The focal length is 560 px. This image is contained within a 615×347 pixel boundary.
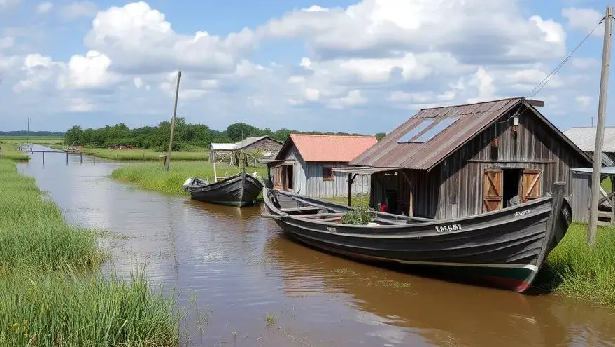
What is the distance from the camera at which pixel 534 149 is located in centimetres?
1921

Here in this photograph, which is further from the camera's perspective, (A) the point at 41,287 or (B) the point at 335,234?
(B) the point at 335,234

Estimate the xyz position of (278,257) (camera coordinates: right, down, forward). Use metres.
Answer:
(-0.85, 2.48, 16.61)

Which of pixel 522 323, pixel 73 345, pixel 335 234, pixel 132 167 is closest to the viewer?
pixel 73 345

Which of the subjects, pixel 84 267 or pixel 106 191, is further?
pixel 106 191

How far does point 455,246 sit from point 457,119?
27.7 ft

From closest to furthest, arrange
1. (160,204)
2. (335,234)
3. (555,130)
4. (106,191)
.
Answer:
(335,234) < (555,130) < (160,204) < (106,191)

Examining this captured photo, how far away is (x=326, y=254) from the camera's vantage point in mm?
16945

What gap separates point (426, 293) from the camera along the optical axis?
497 inches

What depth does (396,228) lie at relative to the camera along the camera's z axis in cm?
1358

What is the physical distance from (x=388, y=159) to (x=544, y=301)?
845 centimetres

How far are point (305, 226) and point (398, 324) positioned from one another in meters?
6.98

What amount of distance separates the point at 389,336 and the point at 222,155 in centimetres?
5496

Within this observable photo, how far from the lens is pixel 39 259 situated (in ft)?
40.7

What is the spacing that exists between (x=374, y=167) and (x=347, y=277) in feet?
19.4

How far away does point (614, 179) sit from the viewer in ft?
61.0

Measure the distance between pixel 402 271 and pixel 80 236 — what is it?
8221 mm

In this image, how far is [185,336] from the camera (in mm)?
9489

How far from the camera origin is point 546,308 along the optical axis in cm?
1139

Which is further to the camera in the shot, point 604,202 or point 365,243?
point 604,202

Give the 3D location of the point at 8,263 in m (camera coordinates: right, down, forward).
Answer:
(-6.17, 1.86, 11.43)

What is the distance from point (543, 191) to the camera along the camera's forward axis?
765 inches

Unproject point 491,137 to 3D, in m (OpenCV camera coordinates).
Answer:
(6.03, -1.19, 18.52)
